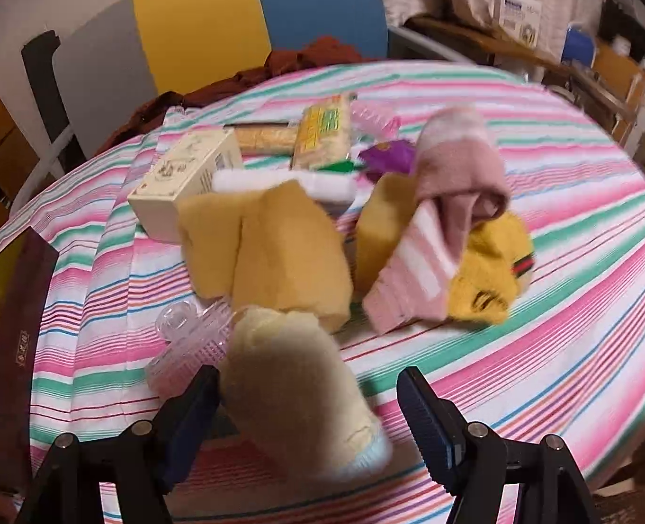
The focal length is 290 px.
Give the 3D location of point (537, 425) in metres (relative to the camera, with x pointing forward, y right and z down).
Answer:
(0.115, 0.129, 0.091)

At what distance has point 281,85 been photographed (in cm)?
37.0

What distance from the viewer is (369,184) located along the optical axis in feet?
0.779

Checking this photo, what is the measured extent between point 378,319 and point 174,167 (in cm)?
18.7

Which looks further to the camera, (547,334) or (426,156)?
(547,334)

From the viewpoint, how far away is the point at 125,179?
0.966ft

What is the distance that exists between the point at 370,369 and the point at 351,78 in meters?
0.391

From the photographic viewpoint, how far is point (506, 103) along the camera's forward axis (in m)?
0.342

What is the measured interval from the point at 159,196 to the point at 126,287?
78 mm

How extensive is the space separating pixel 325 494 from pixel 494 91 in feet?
1.820

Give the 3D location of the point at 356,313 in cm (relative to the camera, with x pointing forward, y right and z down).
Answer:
(17.1, 2.1, 3.0)

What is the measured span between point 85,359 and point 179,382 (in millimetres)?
113

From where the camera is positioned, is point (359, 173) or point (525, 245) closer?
point (525, 245)

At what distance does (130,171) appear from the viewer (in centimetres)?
29.8

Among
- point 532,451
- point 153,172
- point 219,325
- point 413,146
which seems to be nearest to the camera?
point 532,451

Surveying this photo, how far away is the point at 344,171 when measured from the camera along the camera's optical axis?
0.713ft

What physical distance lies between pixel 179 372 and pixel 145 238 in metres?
0.143

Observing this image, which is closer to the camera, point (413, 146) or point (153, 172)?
point (153, 172)

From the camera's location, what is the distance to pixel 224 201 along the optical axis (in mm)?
157

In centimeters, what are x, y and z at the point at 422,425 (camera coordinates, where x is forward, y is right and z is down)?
(8.2, 3.4, 5.3)

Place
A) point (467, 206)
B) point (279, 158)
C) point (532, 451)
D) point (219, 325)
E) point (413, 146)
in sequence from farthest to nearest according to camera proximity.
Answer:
1. point (279, 158)
2. point (413, 146)
3. point (219, 325)
4. point (467, 206)
5. point (532, 451)

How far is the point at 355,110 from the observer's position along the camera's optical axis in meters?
0.258

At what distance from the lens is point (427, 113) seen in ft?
1.022
